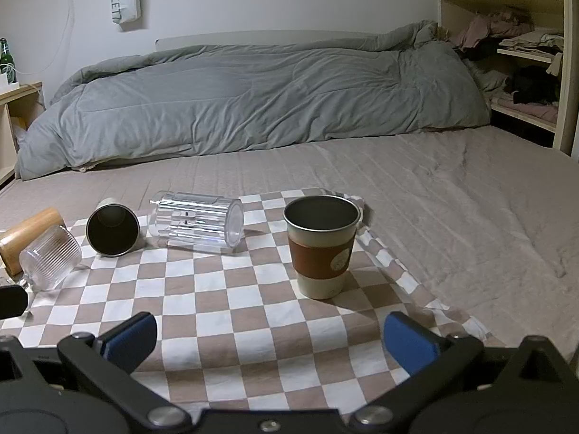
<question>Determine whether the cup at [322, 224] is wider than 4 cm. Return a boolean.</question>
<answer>true</answer>
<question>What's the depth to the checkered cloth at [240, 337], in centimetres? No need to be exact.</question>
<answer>37</answer>
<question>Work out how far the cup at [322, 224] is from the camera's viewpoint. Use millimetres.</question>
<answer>377</answer>
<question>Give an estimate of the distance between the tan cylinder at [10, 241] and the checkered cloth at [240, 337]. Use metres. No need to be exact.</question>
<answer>0.40</answer>
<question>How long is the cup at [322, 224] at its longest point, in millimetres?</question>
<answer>118</answer>
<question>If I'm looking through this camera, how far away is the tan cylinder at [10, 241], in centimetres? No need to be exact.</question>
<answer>44</answer>
